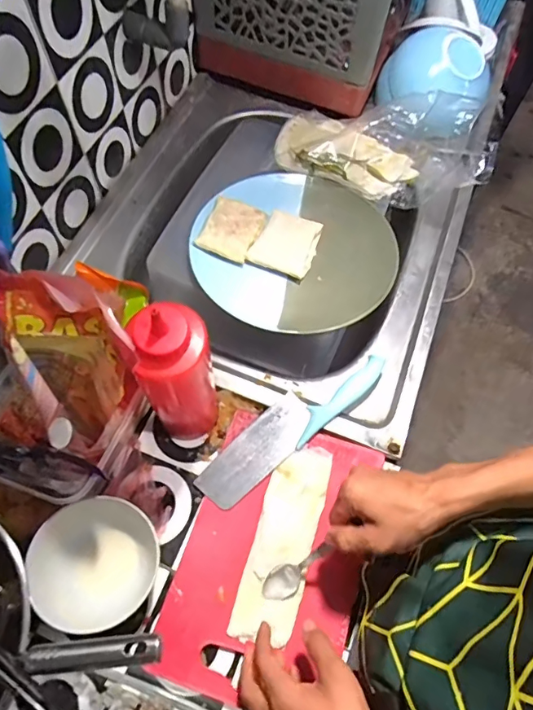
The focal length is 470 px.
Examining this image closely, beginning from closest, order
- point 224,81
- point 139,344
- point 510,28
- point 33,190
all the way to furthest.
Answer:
point 139,344
point 33,190
point 224,81
point 510,28

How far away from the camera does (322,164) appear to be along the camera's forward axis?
0.650 metres

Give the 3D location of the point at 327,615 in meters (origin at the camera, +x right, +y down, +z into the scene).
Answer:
(0.062, 0.266, 0.478)

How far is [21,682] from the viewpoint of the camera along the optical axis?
358mm

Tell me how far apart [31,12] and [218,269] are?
12.28 inches

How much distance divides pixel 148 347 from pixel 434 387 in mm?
1264

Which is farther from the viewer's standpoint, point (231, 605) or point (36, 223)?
point (36, 223)

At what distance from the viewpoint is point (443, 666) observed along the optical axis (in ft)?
1.125

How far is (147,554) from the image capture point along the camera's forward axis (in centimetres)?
47.5

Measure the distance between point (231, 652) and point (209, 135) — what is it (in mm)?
736

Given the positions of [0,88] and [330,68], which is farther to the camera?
[330,68]

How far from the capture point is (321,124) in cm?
73.7

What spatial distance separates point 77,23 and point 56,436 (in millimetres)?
438

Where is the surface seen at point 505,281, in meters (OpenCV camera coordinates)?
(0.851, -0.262, 1.667)

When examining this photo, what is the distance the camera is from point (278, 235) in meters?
0.607

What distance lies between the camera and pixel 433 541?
429mm

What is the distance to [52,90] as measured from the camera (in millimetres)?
512

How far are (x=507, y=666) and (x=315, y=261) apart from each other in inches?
17.88

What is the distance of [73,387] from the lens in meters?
0.492

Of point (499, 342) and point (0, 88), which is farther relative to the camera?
point (499, 342)

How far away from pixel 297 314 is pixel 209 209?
0.612ft

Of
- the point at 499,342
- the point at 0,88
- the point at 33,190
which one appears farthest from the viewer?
the point at 499,342

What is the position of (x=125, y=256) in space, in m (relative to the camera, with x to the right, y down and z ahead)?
(-0.198, -0.138, 0.660)
